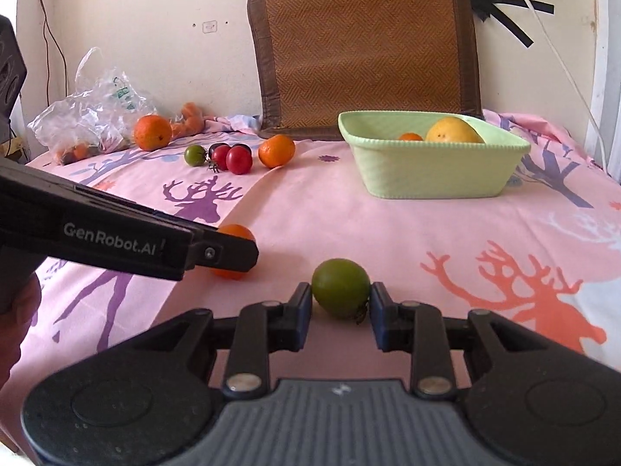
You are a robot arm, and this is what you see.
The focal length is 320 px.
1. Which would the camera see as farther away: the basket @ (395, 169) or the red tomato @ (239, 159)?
The red tomato is the more distant one.
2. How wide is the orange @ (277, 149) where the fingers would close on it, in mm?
I'd estimate 41 millimetres.
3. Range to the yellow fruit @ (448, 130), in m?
Maybe 0.269 metres.
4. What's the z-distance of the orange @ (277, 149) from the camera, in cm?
About 33.7 centimetres.
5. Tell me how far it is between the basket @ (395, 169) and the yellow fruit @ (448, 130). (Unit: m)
Roughly 0.069 metres.
